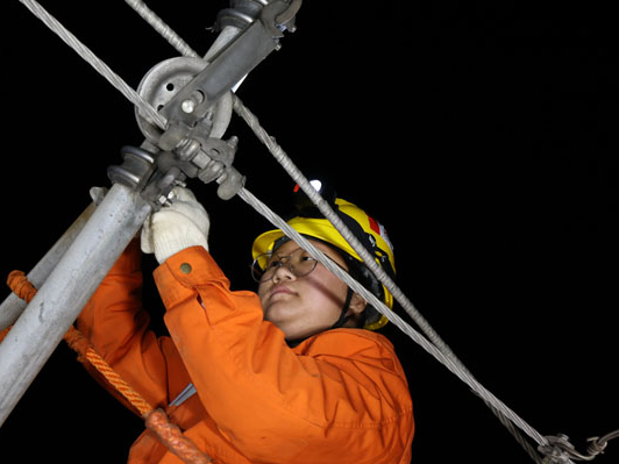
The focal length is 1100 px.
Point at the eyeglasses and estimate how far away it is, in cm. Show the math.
Location: (286, 261)
Endpoints: (250, 270), (315, 261)
Span in pixels = sqrt((315 - 250)^2 + (270 - 261)^2) = 66 px
Real span: about 13.3 cm
Depth = focal length * real span / span in pixels = 1100 * 13.3 / 66 = 221.7 cm
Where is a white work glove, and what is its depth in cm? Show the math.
Location: (175, 227)
Endpoints: (146, 252), (200, 204)
Span in pixels = sqrt((200 - 146)^2 + (252 - 204)^2) = 72 px
Real span: about 11.5 cm
Depth = focal length * real span / span in pixels = 1100 * 11.5 / 72 = 175.7 cm
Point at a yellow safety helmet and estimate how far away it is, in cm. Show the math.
Location: (340, 243)
Endpoints: (265, 232), (395, 275)
Span in pixels = sqrt((395 - 265)^2 + (275 - 232)^2) = 137 px
Real span: about 28.3 cm
Depth = focal length * real span / span in pixels = 1100 * 28.3 / 137 = 227.2 cm
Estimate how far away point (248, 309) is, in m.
1.692
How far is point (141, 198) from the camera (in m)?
1.523
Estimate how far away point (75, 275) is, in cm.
150.4
